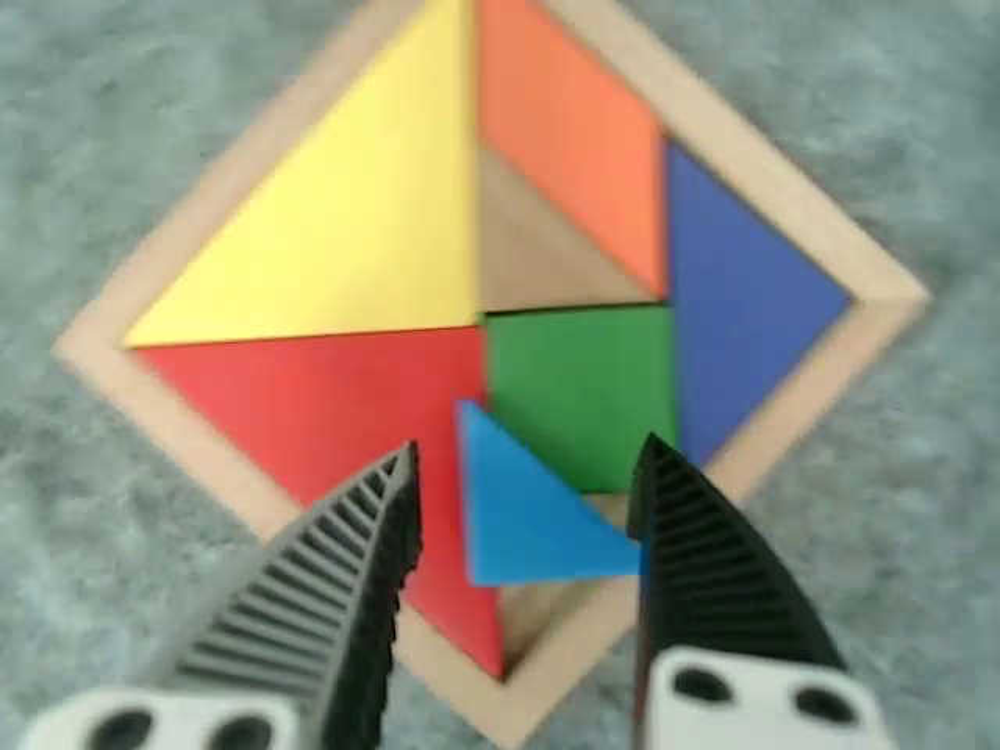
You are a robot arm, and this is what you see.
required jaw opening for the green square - 0.035 meters
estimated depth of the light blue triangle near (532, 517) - 0.129 meters
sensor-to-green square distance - 0.131 meters
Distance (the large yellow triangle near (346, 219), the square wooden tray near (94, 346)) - 0.052 meters
